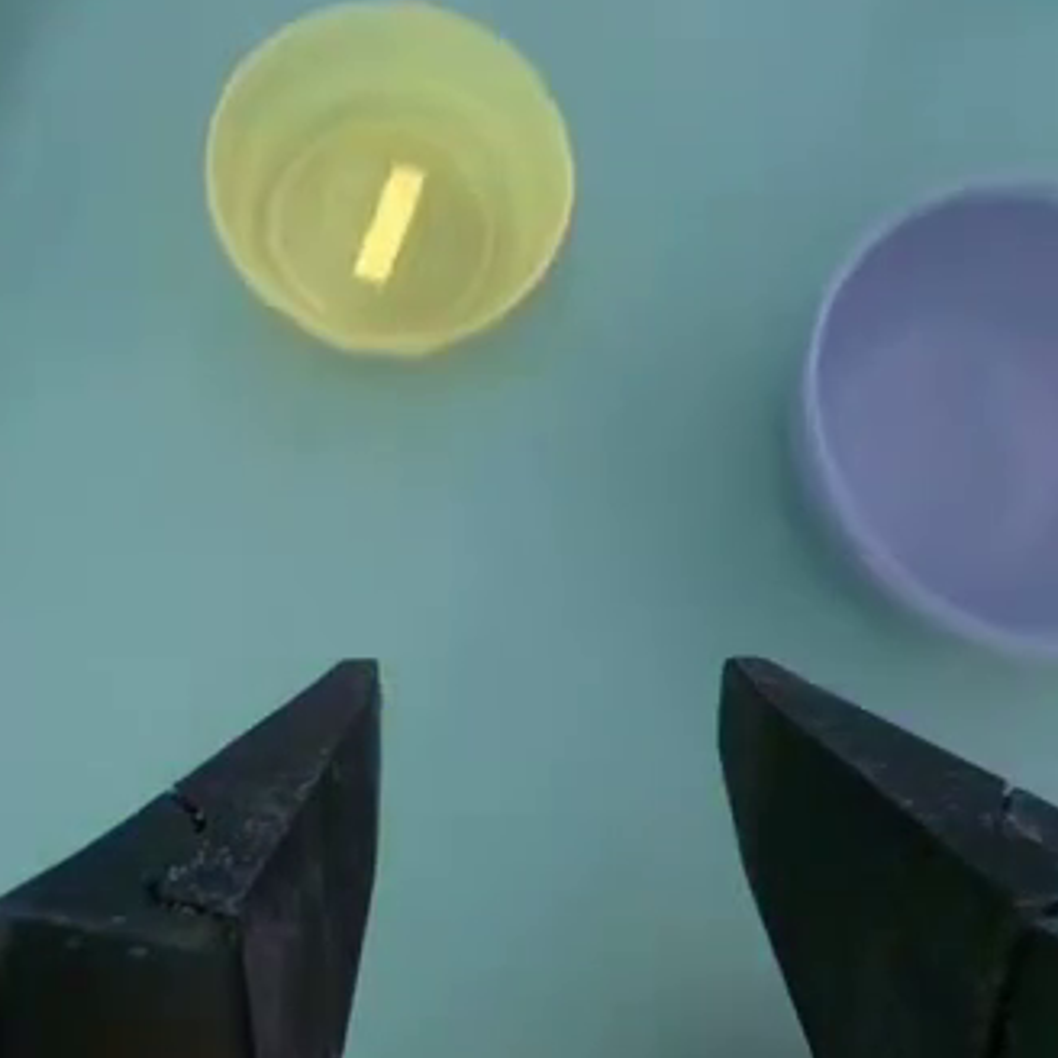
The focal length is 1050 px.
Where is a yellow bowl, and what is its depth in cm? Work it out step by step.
Location: (388, 175)
Opposite edges: (309, 17), (468, 334)
Span in pixels = sqrt((468 - 309)**2 + (334 - 17)**2) = 355 px
Real span ~ 11.7 cm
Depth = focal length * real span / span in pixels = 1050 * 11.7 / 355 = 34.6 cm
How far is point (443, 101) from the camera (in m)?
0.371
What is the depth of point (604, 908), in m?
0.350
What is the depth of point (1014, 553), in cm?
38.2
